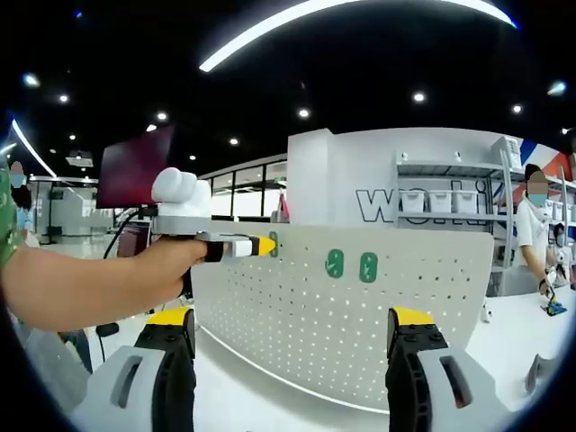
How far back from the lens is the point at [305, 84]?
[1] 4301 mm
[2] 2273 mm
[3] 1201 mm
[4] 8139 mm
2
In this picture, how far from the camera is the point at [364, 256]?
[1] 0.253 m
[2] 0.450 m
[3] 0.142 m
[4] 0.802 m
1
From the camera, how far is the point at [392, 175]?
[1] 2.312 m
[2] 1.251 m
1
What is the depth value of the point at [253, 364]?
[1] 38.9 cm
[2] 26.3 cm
1
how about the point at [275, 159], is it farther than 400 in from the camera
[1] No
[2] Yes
1
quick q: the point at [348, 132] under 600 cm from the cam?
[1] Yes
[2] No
1
